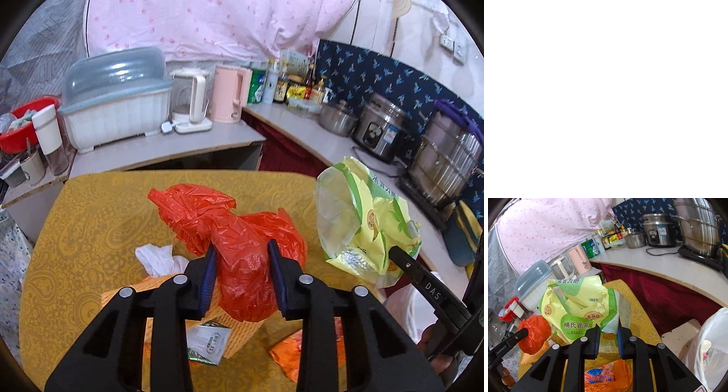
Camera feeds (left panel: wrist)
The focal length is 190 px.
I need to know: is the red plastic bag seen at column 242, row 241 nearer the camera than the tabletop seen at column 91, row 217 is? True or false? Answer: true
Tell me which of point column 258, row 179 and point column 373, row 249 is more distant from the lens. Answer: point column 258, row 179
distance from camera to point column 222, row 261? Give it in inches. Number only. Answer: 4.1
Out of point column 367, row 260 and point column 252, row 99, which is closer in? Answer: point column 367, row 260
